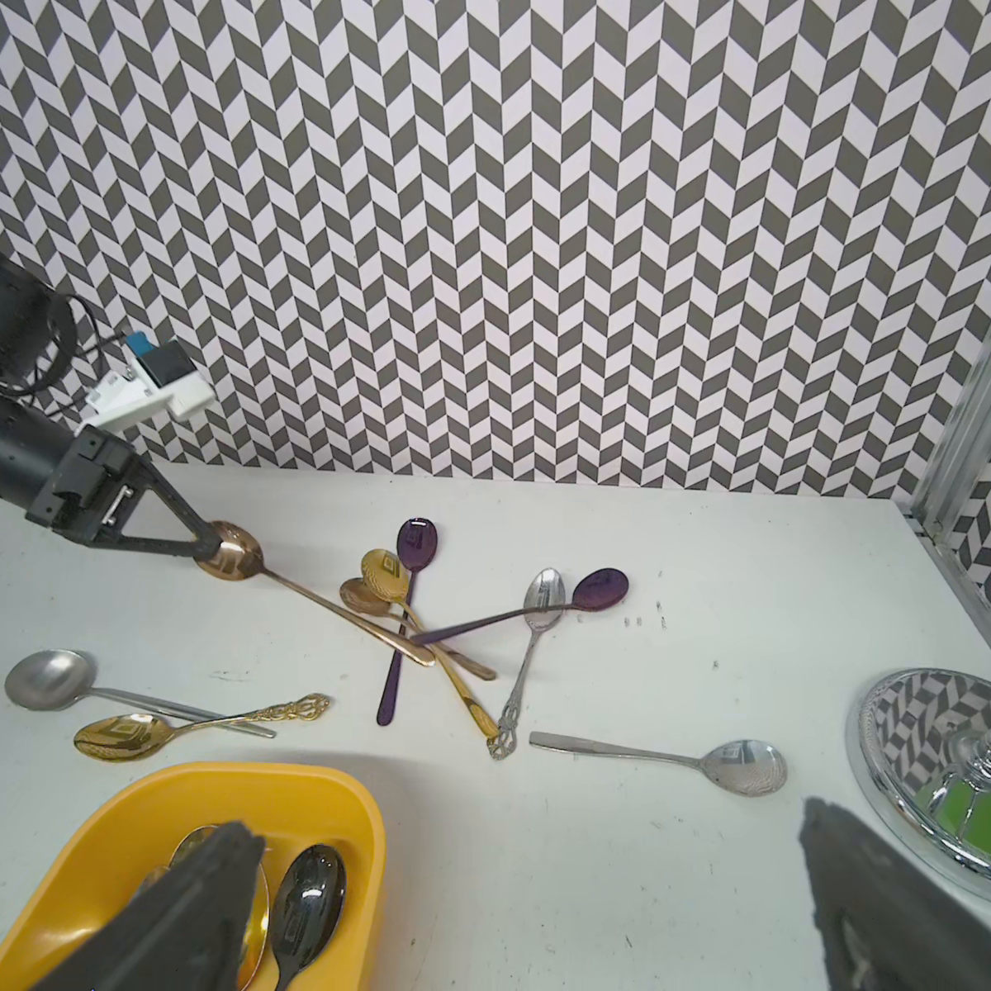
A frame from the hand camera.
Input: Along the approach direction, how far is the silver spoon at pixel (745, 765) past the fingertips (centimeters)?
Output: 20.6 centimeters
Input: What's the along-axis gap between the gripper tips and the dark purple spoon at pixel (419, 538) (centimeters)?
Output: 38.9 centimeters
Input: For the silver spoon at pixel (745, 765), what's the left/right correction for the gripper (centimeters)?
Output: 16.8 centimeters to the right
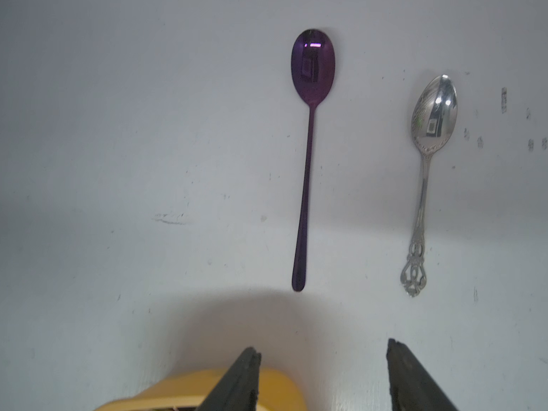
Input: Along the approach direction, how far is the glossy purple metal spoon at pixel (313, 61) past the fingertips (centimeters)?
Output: 18.7 centimeters
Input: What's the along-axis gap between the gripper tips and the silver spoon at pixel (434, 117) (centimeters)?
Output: 16.3 centimeters
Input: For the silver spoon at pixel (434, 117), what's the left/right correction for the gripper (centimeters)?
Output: 10.9 centimeters to the right
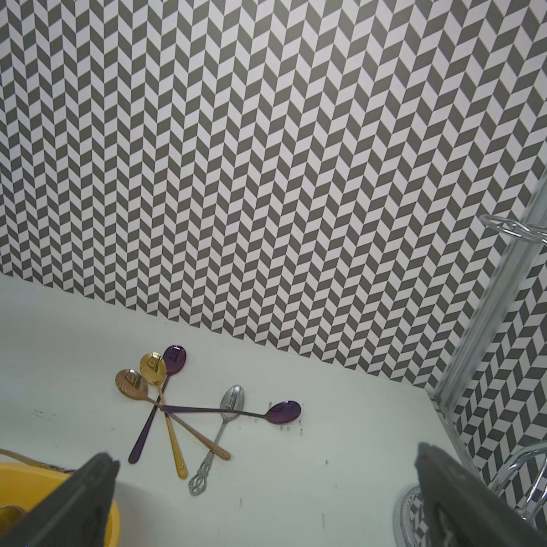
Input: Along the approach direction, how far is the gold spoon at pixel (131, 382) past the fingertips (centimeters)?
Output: 29.7 centimeters
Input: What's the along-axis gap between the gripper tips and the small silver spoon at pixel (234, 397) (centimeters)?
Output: 30.5 centimeters
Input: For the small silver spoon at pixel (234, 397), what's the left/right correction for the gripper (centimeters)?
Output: 1.8 centimeters to the left
